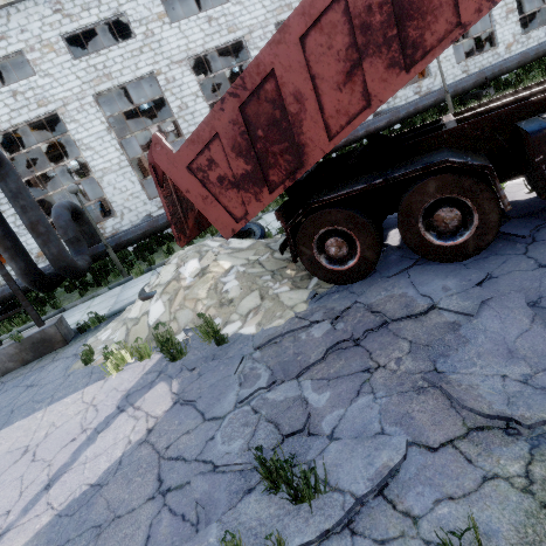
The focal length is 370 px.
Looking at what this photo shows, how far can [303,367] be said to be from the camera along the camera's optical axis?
444 centimetres

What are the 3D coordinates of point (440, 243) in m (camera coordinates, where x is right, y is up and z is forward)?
(2.28, 0.41, 4.97)

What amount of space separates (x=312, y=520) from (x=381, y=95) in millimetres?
4192

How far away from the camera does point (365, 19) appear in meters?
3.86

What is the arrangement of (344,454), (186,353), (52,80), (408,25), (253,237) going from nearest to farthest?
(344,454) < (408,25) < (186,353) < (253,237) < (52,80)

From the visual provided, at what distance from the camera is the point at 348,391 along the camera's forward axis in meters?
3.83

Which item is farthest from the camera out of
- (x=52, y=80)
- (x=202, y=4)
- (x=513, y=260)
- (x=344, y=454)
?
(x=202, y=4)

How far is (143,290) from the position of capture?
25.9ft

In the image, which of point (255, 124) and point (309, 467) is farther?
point (255, 124)

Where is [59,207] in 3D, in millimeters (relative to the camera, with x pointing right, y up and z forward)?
(-7328, 2296, 13094)

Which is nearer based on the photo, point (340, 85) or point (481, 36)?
point (340, 85)

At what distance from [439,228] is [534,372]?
2.29 m

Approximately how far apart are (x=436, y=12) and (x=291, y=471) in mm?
4522

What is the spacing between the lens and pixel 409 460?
291 centimetres

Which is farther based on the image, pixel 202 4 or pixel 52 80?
pixel 202 4

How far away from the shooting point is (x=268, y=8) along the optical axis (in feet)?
55.5

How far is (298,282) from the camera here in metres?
6.48

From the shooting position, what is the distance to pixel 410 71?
3.96 m

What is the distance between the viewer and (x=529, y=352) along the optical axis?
3266 millimetres

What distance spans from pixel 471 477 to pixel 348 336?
203cm

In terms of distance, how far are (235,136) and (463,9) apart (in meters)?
2.96

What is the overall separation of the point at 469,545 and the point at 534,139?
12.5 ft

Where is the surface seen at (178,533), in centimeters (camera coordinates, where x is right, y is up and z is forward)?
(-77, -212, 325)
